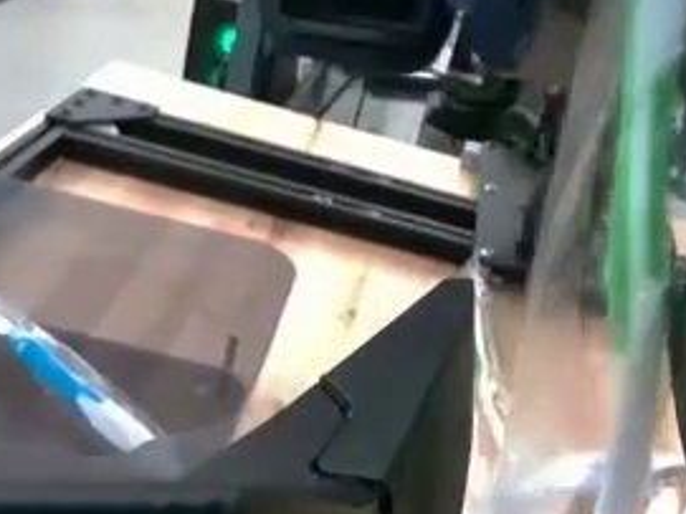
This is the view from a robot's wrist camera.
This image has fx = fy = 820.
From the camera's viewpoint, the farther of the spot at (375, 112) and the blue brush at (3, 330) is the spot at (375, 112).
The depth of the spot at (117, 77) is 0.75 meters.
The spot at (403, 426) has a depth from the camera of 0.07 meters.
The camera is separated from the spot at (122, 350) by 0.47 meters.
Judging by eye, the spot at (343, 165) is 0.67 meters from the camera.
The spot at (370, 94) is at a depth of 2.78 meters.
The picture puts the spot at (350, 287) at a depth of 0.56 meters.
